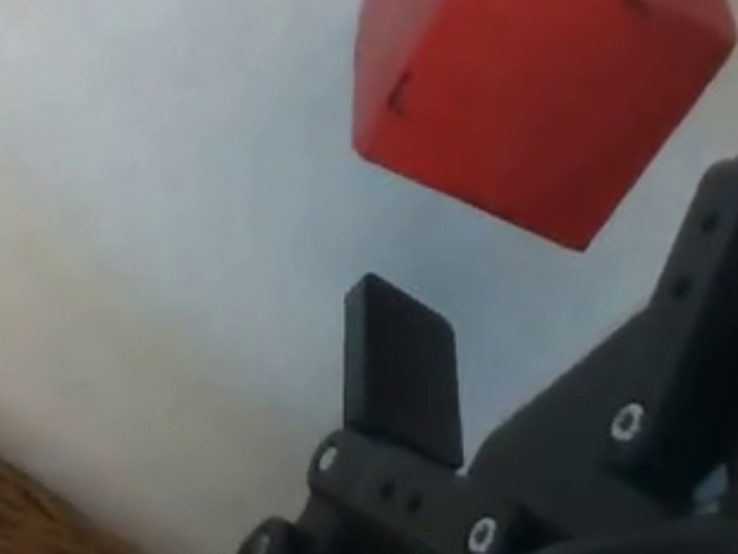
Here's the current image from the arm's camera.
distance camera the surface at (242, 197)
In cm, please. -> 32.2 cm.
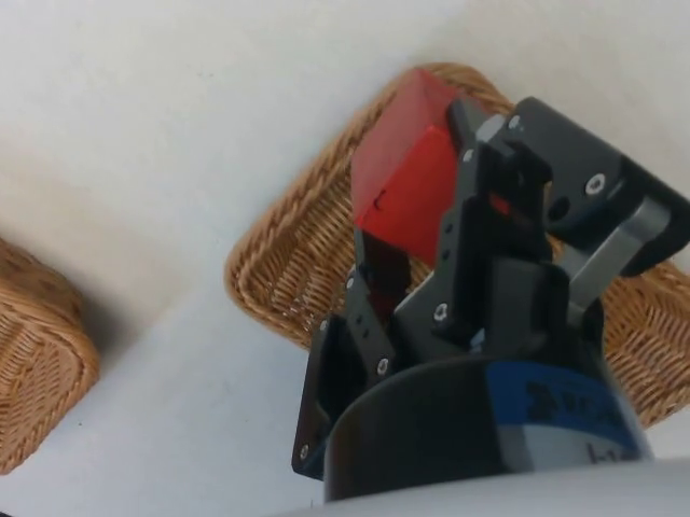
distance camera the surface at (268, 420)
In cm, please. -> 55.5 cm.
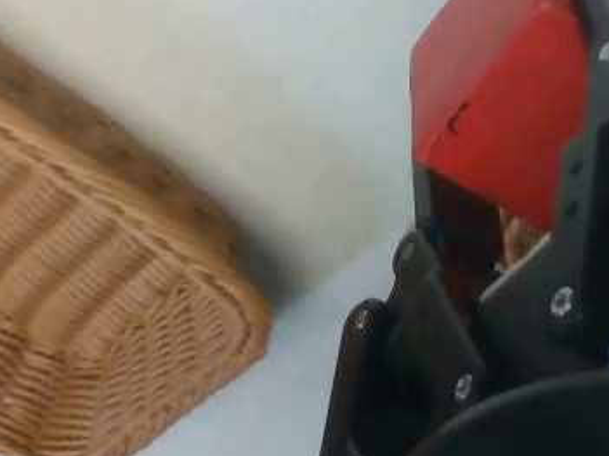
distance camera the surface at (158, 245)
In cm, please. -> 45.0 cm.
